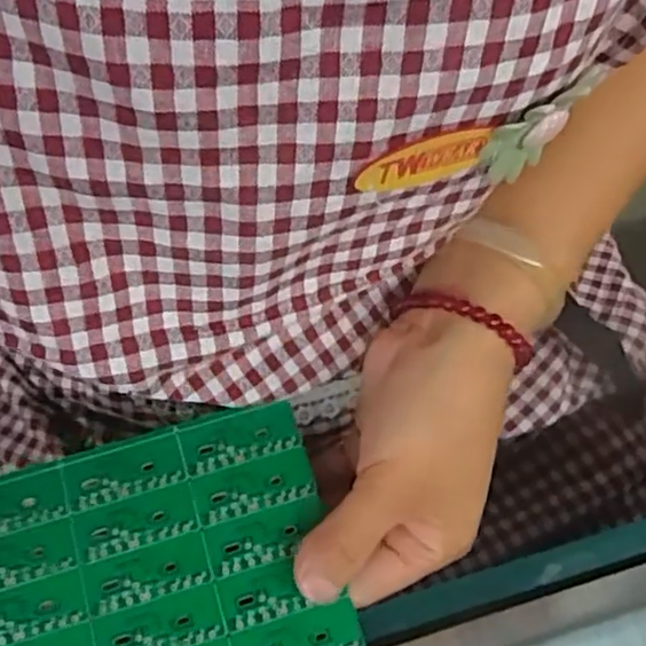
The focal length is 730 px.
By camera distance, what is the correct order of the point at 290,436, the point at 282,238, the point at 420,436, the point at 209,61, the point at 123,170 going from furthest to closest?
the point at 290,436, the point at 420,436, the point at 282,238, the point at 123,170, the point at 209,61

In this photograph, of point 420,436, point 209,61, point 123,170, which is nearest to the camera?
point 209,61

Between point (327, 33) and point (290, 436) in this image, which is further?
point (290, 436)

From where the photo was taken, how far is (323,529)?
272 millimetres

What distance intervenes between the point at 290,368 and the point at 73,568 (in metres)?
0.114

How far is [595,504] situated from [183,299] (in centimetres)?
28.9

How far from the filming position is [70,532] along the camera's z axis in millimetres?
281

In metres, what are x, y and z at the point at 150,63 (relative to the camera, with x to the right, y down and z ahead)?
(-0.041, -0.061, 0.172)

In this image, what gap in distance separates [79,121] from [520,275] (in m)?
0.175

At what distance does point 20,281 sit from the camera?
0.699 ft

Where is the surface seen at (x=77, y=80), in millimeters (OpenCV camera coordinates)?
(-60, -59, 177)

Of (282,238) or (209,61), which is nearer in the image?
(209,61)

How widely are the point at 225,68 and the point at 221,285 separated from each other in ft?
0.262

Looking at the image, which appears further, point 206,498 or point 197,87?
point 206,498

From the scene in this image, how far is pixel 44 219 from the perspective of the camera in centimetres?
20.9

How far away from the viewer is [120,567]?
0.278m

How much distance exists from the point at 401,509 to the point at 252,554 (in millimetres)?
62

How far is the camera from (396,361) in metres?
0.287

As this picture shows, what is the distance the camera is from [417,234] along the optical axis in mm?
256

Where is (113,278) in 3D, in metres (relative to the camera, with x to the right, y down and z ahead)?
(-0.066, -0.014, 0.229)

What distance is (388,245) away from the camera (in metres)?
0.256

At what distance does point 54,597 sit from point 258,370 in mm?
115

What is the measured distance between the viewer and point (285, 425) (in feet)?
0.989
